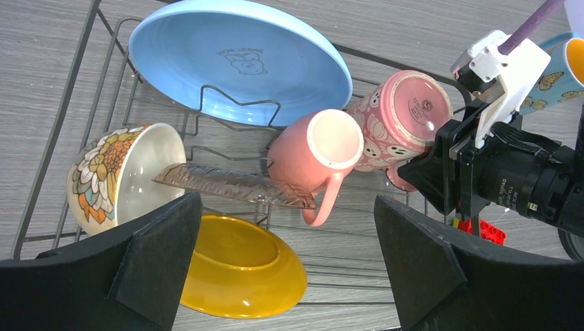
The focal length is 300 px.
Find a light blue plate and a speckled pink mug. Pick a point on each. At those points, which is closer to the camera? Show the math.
Light blue plate: at (228, 44), depth ≈ 26.0 cm
Speckled pink mug: at (400, 114), depth ≈ 28.9 cm
Depths: 26.0 < 28.9
Closer to the camera: light blue plate
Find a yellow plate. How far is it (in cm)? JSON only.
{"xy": [246, 283], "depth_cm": 22.1}
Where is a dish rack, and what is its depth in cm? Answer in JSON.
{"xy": [347, 272], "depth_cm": 38.0}
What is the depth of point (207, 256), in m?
0.225
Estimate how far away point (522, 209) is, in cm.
23.6
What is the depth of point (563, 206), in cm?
21.1
